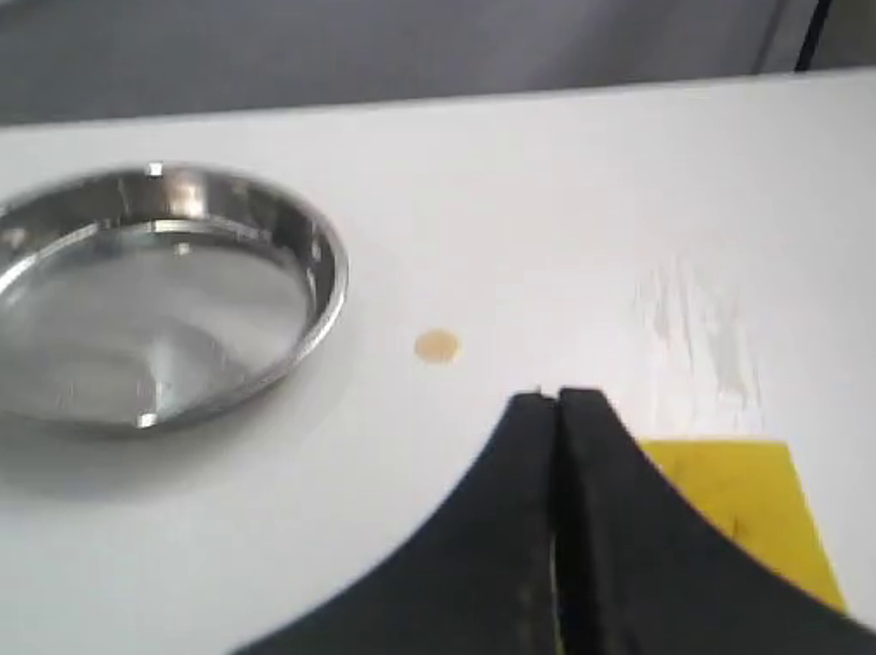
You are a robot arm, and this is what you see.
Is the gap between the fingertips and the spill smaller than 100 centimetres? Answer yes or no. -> yes
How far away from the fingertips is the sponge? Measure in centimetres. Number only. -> 31.8
